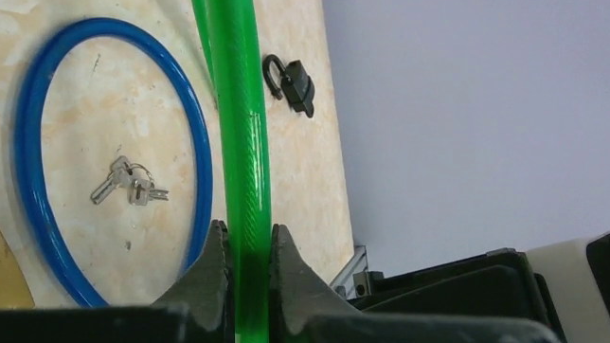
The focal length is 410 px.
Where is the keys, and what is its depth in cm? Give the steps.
Location: (130, 182)
Edge pixels: (129, 203), (130, 162)
Size in pixels = sqrt((130 - 129)^2 + (203 - 162)^2) = 41 px
Physical size ≈ 2.8 cm
Depth = focal length * physical size / size in pixels = 410 * 2.8 / 41 = 28.0 cm
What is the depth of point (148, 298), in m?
0.28
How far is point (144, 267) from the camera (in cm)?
28.5
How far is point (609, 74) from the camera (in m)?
0.66
